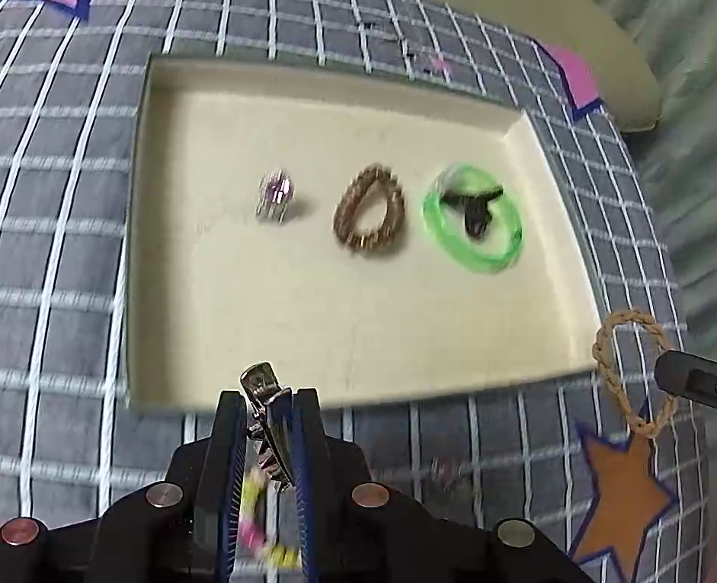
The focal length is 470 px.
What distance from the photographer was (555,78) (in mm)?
476

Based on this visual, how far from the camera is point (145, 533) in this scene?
0.059m

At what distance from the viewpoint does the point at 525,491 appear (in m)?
0.261

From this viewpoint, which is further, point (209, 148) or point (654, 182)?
point (654, 182)

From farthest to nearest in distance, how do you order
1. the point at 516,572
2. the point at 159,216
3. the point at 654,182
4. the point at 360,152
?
the point at 654,182 > the point at 360,152 > the point at 159,216 > the point at 516,572

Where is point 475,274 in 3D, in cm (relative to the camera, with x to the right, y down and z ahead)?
(7.6, -1.1, 30.1)

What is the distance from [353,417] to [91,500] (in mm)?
137

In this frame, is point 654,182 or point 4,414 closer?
point 4,414

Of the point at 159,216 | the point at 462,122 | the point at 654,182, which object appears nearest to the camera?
the point at 159,216

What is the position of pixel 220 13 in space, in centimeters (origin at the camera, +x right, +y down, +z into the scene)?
(-10.2, -22.6, 32.1)

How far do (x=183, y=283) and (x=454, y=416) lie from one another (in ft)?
0.546

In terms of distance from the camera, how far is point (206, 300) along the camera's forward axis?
0.750 feet

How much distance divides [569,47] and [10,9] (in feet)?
2.829

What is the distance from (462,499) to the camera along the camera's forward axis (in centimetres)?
24.4

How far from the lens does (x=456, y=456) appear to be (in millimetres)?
252

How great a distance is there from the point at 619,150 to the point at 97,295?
0.524 m

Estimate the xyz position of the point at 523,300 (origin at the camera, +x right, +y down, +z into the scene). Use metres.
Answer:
(0.114, 0.006, 0.311)

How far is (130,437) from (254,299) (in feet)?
0.308

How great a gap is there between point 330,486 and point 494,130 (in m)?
0.358

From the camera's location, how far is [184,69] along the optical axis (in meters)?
0.257

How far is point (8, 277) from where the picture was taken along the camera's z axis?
19.4cm

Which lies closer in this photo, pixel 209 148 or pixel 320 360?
pixel 320 360

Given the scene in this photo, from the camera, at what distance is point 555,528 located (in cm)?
26.0
